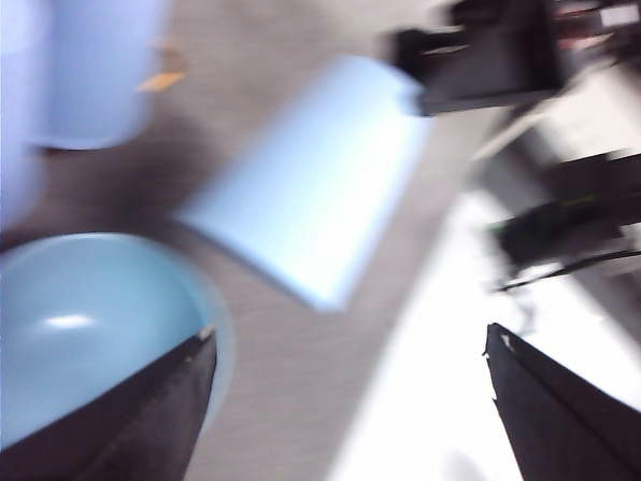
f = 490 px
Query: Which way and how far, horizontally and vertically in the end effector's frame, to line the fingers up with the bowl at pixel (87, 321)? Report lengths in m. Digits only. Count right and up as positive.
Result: -0.149, -0.077
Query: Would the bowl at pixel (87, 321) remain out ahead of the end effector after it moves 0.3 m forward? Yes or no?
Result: No.
